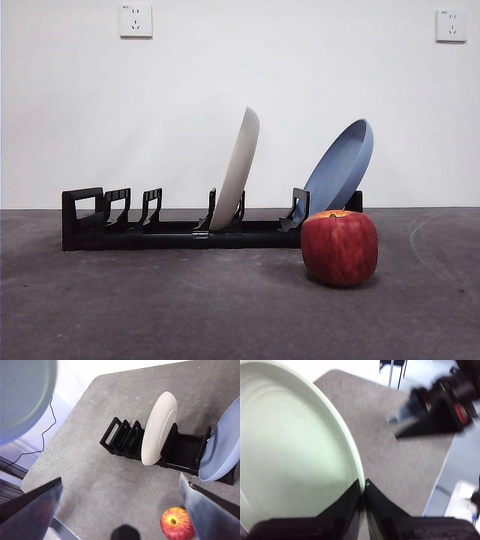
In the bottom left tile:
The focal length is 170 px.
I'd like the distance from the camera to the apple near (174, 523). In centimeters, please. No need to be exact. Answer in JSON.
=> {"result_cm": 35}
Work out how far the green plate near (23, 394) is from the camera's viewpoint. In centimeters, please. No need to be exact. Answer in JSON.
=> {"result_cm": 21}
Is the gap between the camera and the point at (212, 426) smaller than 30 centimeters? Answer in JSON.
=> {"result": false}
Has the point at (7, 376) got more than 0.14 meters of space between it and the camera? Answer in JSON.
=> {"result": true}
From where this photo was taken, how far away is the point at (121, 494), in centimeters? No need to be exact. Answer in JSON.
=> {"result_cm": 53}
